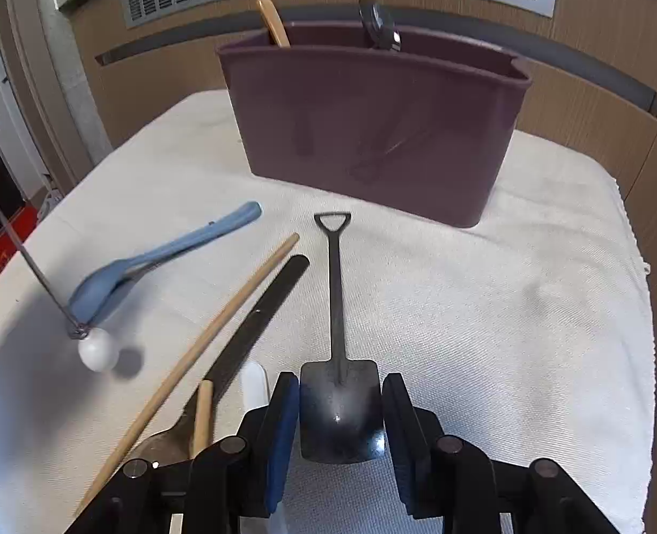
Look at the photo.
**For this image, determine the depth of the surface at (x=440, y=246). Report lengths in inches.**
7.5in

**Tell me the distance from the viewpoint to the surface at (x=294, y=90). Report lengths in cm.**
17.5cm

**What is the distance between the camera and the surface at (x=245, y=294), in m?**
0.175m

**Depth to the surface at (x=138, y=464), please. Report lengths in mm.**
64mm

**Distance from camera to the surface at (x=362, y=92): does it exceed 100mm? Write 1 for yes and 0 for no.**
1

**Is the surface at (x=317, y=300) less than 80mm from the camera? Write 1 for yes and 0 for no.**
0

